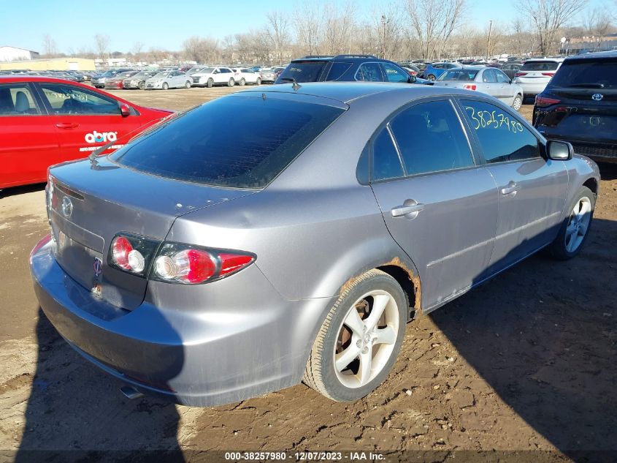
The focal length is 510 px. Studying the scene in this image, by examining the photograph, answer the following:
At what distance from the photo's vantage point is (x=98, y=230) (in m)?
2.30

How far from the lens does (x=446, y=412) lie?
2691 mm

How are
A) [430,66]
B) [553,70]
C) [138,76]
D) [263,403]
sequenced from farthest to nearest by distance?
[138,76]
[430,66]
[553,70]
[263,403]

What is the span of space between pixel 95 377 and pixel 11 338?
859 mm

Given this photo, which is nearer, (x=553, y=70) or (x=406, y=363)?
(x=406, y=363)

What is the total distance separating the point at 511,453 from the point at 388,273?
3.44ft

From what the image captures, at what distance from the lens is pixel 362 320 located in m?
2.75

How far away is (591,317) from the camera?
364 cm

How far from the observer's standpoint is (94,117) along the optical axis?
22.6ft

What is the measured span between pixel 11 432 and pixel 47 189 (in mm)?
1312

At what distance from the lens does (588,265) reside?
14.9 feet

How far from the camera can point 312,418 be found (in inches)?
105

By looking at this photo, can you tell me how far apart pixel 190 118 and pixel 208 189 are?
3.51 feet

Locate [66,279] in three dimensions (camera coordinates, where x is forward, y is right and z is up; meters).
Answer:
(2.57, -1.23, -0.24)

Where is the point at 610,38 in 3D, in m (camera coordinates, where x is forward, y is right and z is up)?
(78.12, 46.57, 29.77)

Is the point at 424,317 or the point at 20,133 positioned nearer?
the point at 424,317

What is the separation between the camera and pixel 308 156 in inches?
97.8

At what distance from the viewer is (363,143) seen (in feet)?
8.74

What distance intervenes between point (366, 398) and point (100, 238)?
1638 mm

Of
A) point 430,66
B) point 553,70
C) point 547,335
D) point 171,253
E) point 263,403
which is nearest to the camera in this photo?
point 171,253

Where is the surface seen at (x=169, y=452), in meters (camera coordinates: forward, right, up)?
(2.41, -0.66, -1.05)

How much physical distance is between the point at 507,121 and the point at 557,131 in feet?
12.7

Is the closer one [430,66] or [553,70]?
[553,70]
